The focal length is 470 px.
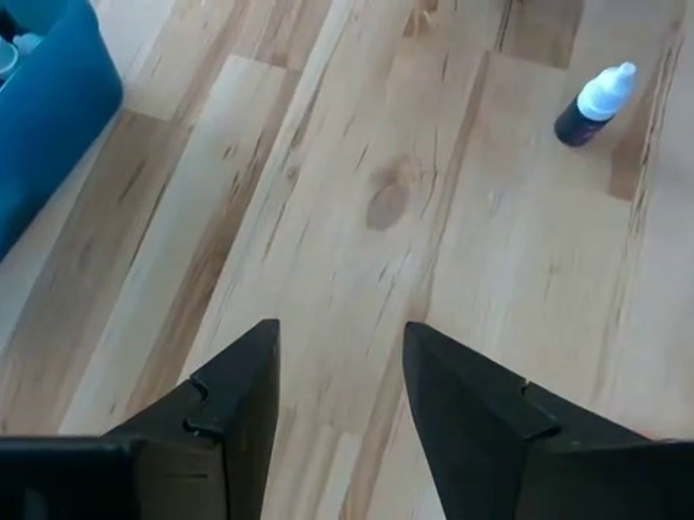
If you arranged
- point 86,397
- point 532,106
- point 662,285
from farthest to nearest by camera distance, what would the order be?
1. point 532,106
2. point 662,285
3. point 86,397

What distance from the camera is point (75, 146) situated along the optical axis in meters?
0.23

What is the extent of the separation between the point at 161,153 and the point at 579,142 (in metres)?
0.21

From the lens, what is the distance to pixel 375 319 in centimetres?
21.9

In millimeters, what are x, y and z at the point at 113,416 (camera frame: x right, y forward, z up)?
(-107, 204, -72)

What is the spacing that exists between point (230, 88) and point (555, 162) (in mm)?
172

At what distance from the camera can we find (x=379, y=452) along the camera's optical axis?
204 mm

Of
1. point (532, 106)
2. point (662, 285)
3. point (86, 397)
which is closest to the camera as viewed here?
point (86, 397)

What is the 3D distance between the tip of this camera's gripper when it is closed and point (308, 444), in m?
0.11

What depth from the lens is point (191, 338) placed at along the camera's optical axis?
21.4cm

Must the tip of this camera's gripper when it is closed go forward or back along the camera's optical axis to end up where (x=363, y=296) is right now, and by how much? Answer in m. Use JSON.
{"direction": "forward", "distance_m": 0.112}

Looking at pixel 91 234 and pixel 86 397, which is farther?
pixel 91 234

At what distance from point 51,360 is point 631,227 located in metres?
0.28

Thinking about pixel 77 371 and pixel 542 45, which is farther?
pixel 542 45

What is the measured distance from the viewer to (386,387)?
0.692 ft

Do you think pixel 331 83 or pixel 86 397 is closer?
pixel 86 397

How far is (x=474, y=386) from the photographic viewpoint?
76mm

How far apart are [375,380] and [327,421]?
0.03m

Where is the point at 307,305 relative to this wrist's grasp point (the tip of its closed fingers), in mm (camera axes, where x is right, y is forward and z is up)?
(-20, 110, -1)

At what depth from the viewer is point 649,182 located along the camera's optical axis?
0.786 feet

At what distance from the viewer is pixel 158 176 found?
0.24 meters

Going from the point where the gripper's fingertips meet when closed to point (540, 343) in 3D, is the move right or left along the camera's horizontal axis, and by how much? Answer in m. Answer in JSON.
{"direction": "right", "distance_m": 0.086}

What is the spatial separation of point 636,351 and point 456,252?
8.9cm

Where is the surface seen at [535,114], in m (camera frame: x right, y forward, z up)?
(0.096, 0.248, 0.074)

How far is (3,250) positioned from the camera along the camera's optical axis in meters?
0.22

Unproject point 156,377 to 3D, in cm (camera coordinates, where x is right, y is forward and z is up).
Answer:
(-8.8, 20.9, -5.5)
